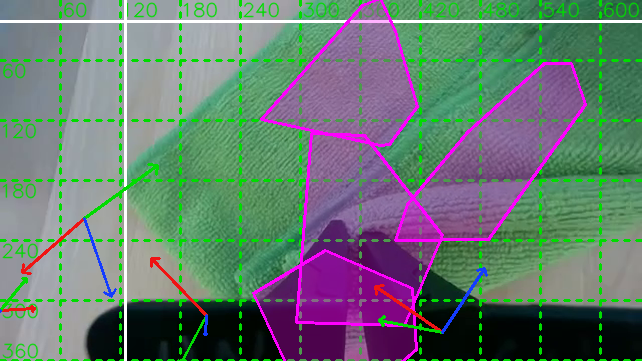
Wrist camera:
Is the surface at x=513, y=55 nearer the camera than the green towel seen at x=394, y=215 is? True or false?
False.
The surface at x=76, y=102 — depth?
It's 6.5 inches away.
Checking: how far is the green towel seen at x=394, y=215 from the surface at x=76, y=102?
6.8 inches
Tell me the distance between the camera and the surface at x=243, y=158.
I'd say 5.4 inches.
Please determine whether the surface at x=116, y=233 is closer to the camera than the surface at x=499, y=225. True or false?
False.
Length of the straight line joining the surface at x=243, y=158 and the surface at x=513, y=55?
Close to 4.6 inches.
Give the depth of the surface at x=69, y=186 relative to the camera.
I'd estimate 6.2 inches.
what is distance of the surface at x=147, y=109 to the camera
It's roughly 6.3 inches from the lens.
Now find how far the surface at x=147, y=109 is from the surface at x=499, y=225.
Somewhere around 6.3 inches.
